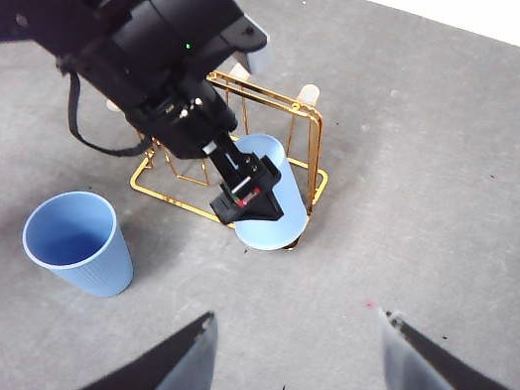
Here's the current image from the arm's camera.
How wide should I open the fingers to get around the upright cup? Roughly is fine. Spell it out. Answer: One hundred nine millimetres
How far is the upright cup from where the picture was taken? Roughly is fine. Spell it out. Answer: Four hundred eighty millimetres
